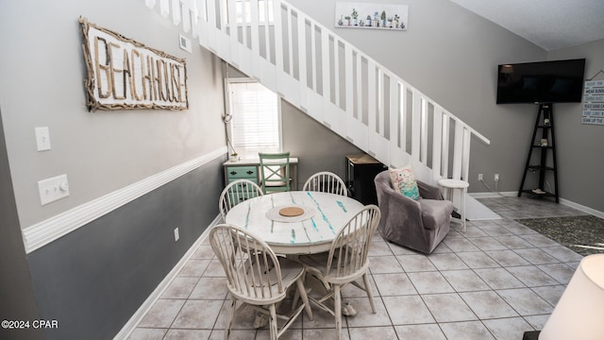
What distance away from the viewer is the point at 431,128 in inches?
194

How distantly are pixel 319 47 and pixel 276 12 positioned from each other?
1114 millimetres

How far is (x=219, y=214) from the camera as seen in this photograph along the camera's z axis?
418 centimetres

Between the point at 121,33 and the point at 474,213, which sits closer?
the point at 121,33

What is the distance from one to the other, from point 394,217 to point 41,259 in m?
2.91

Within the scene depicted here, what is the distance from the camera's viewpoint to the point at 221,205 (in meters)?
2.51

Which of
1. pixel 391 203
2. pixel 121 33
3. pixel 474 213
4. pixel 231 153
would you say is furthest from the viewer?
pixel 231 153

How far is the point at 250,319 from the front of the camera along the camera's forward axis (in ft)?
7.23

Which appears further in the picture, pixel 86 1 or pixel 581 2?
pixel 581 2

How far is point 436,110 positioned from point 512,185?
2547 mm

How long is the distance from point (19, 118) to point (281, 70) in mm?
2674

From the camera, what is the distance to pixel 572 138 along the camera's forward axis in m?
4.41

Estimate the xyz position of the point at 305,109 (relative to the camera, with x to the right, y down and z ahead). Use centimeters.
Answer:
(4, -74, 369)

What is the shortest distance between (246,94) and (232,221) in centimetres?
303

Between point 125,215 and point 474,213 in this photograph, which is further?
point 474,213

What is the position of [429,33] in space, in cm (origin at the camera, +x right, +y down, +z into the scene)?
(194, -207, 461)

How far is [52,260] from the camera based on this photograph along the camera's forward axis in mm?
1501

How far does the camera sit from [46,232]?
147 cm

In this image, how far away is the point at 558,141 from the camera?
4621mm

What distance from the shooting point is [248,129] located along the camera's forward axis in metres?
4.82

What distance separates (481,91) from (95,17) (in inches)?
199

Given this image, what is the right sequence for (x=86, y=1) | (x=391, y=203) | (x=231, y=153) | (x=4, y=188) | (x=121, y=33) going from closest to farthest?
1. (x=4, y=188)
2. (x=86, y=1)
3. (x=121, y=33)
4. (x=391, y=203)
5. (x=231, y=153)

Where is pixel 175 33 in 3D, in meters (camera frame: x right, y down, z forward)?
(-1.23, -1.32, 2.94)
